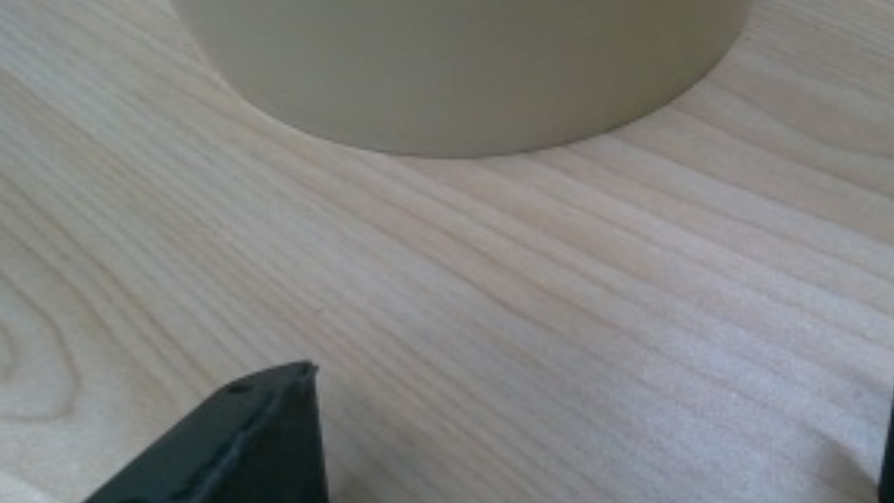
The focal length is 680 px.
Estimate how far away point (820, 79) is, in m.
0.144
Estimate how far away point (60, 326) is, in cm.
11.5
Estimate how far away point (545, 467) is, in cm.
10.3
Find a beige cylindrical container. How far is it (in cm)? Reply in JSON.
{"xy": [417, 60], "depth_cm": 11.3}
